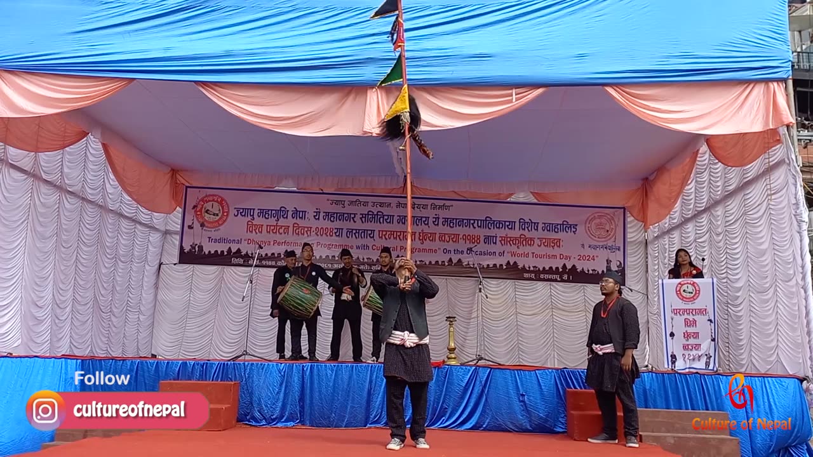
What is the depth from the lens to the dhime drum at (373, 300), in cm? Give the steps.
Edges: (372, 286), (373, 313)
True span across the line of sight ≈ 26.0 cm
Span in the image = √((373 - 372)² + (313 - 286)²) = 27 px
Focal length ≈ 660 px
Depth = focal length · true span / span in the image = 660 · 26.0 / 27 = 635.6 cm
